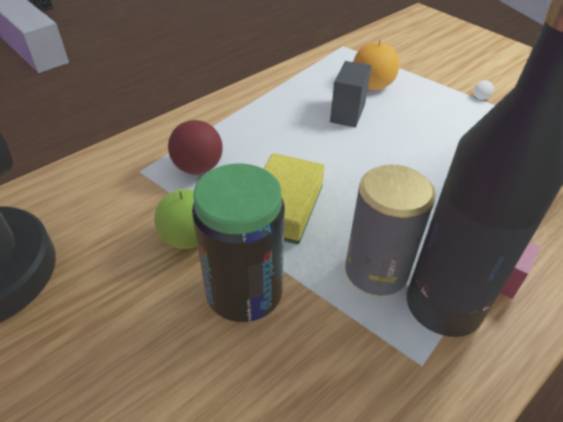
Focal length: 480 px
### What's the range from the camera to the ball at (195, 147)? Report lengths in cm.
56.0 cm

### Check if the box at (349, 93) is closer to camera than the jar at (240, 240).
nope

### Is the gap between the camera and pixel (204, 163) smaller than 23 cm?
nope

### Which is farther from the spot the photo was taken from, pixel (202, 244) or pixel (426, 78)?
pixel (426, 78)

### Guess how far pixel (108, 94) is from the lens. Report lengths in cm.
234.8 cm

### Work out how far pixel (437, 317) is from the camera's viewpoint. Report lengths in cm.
44.0 cm

